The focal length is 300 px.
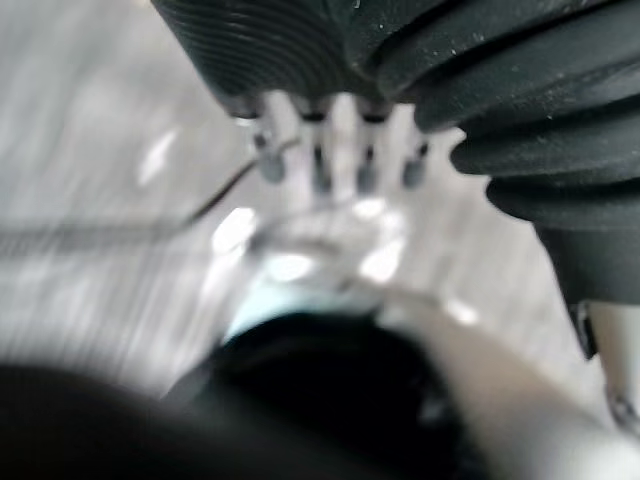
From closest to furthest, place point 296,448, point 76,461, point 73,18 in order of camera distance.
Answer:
point 76,461 → point 296,448 → point 73,18

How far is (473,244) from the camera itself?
0.599 m

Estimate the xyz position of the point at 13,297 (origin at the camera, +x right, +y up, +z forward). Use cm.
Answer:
(-57.7, -8.5, 54.6)

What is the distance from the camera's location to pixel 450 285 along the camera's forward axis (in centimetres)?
60.5

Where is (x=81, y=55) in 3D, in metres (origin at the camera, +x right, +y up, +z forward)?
(-0.418, 0.328, 0.504)

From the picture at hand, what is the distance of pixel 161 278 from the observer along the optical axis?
565 mm

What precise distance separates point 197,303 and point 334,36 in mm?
583

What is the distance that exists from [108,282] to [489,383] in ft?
2.066

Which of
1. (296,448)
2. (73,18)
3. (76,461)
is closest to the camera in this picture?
(76,461)

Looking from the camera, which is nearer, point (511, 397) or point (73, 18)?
point (511, 397)

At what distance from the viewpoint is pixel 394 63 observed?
2.63 inches

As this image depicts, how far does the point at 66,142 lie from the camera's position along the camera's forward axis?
0.520m

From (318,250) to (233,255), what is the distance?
161 mm

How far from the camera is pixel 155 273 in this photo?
563 mm

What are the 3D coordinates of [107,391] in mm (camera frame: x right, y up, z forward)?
(-93, -59, 127)

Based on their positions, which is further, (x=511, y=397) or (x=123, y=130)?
(x=123, y=130)

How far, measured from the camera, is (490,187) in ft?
0.260

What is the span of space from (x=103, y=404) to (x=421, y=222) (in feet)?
1.821

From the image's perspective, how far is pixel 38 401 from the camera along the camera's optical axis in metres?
0.103

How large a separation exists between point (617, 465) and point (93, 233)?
0.696 meters

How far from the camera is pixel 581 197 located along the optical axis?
6.1cm

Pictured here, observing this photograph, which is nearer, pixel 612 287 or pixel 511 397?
pixel 612 287

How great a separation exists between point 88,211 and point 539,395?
0.673 m
